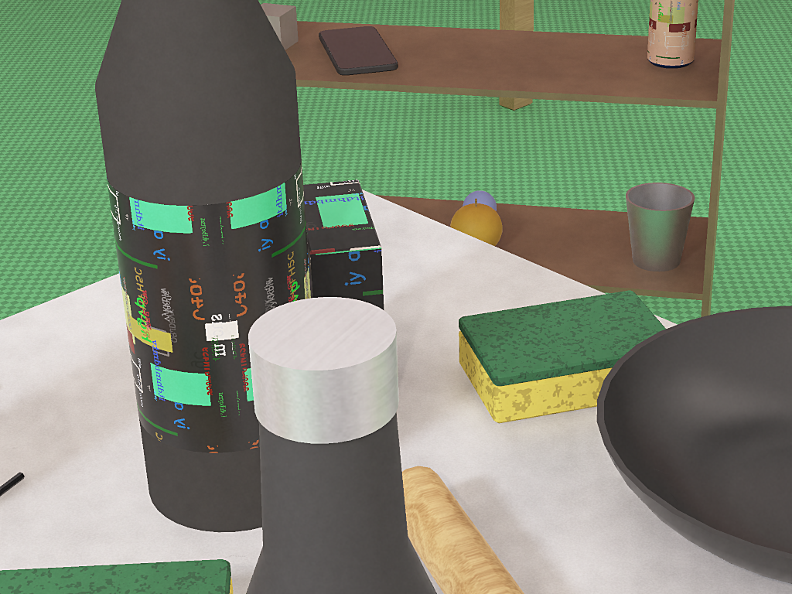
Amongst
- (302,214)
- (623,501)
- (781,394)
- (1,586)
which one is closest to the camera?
(1,586)

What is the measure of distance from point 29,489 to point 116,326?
14.5 centimetres

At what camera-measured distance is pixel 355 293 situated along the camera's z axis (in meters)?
0.661

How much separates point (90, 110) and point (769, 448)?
246.9 centimetres

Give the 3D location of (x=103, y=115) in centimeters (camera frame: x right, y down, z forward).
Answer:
(-10.9, -6.8, 55.8)

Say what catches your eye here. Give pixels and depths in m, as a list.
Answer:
- sponge (550, 352): 0.694 m

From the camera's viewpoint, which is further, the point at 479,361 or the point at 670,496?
the point at 479,361

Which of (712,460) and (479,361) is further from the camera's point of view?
(479,361)

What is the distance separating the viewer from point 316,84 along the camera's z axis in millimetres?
1700

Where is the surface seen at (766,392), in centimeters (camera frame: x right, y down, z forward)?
(16.8, 4.3, 68.2)

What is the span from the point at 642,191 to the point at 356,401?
1.524 meters

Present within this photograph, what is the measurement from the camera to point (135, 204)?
0.562 m

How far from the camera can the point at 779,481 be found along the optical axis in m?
0.638

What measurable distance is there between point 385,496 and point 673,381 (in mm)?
382

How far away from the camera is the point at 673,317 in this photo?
85.06 inches

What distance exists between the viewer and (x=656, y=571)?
594 mm

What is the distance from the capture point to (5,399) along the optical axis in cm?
72.4

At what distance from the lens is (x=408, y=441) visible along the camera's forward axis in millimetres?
681
